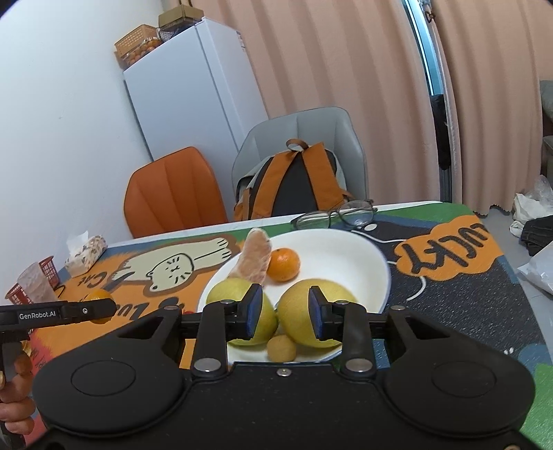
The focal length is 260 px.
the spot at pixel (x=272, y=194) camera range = 0.719 m.
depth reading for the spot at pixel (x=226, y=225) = 0.534 m.
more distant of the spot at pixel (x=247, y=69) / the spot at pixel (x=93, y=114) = The spot at pixel (x=247, y=69).
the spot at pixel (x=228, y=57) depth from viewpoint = 0.976 m.
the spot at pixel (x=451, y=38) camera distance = 0.859 m.
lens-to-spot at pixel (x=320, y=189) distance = 0.660 m.
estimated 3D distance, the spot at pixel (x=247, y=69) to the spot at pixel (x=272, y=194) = 0.904 m.
